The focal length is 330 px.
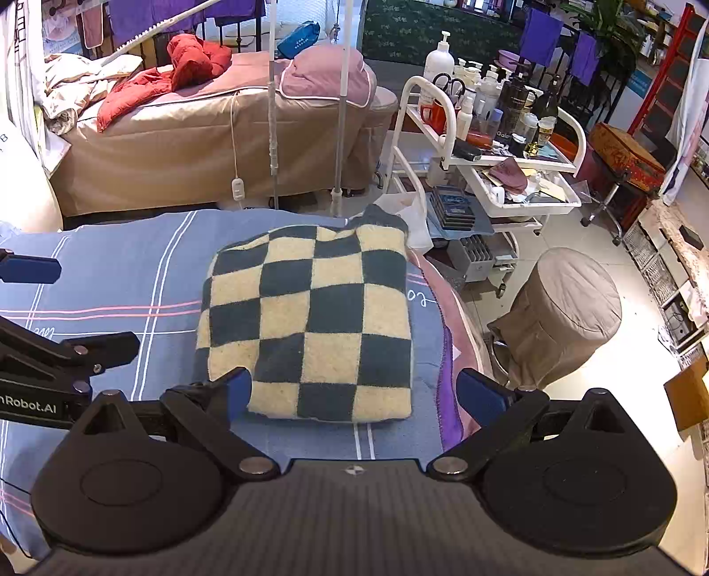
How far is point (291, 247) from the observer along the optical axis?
0.330 meters

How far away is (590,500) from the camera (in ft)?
0.118

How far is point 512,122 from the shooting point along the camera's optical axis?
2.200ft

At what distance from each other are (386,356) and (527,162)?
66.6 cm

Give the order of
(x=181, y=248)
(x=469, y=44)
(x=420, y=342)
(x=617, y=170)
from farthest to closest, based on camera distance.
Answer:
(x=469, y=44)
(x=617, y=170)
(x=181, y=248)
(x=420, y=342)

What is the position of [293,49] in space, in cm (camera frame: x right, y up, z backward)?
(-26.5, 99.4, -110.3)

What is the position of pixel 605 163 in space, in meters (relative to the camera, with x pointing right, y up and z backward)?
(1.296, 0.637, -1.255)

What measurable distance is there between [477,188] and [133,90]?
1222mm

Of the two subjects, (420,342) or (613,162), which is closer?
(420,342)

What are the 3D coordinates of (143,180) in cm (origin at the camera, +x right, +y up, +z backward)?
(-84.3, 41.6, -105.3)

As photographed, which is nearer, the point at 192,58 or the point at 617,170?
the point at 192,58

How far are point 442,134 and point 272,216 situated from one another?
1.581 ft

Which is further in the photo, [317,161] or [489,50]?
[489,50]

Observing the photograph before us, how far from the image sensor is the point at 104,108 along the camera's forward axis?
806 millimetres

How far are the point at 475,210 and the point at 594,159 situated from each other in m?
1.161

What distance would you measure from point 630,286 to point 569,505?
1.784m

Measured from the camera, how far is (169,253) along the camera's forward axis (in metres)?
0.455

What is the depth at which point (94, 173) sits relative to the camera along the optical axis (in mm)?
971

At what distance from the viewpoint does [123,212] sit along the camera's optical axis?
121.7 centimetres

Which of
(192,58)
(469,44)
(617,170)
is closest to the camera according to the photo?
(192,58)

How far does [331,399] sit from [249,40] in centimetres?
191.8

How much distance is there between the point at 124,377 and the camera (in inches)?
12.78

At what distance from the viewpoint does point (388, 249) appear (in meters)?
0.297
